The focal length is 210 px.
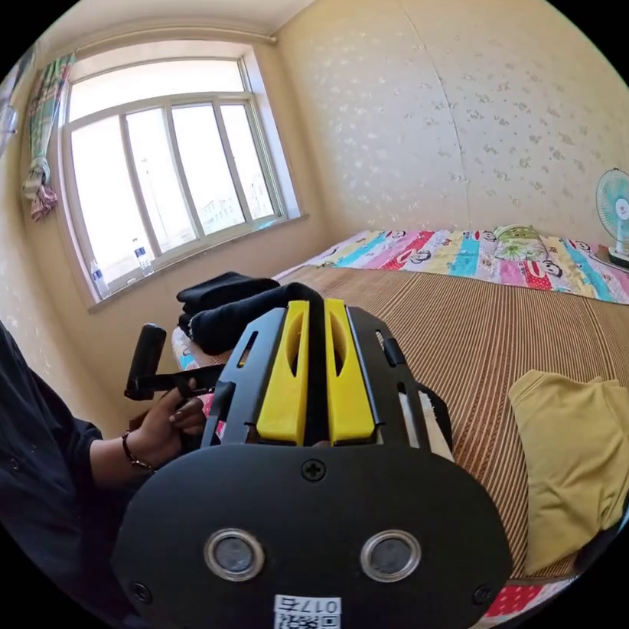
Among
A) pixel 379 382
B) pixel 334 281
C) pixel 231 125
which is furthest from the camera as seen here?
pixel 231 125

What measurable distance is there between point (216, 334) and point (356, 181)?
1.740m

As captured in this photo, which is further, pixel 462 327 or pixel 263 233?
pixel 263 233

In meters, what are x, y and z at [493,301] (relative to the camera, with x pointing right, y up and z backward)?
(0.613, 0.036, -0.580)

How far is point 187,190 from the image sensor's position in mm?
1400

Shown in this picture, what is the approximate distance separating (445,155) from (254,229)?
1.653 metres

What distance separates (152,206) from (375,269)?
1.699m

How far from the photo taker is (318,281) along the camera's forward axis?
3.667 feet

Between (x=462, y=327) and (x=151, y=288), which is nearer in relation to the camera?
(x=462, y=327)

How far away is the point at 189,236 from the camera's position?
1.525m

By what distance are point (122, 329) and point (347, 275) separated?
158.9 cm

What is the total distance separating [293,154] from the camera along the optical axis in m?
1.738

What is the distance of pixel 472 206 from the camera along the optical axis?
1.140 m

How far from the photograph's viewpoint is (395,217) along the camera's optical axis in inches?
63.55

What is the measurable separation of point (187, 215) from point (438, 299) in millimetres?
1845

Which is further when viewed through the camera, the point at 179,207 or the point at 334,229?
the point at 334,229

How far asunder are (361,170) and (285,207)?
0.849 meters

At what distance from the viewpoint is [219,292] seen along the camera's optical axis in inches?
28.34

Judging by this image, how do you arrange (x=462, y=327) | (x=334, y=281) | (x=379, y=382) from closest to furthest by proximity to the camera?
(x=379, y=382)
(x=462, y=327)
(x=334, y=281)

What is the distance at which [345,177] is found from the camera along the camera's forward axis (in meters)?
1.731

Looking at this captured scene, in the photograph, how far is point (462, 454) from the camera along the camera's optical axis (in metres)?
0.273

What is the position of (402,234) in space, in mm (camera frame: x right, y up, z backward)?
(684, 616, -1515)

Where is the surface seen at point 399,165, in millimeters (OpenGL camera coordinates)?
(665, 1154, -1352)
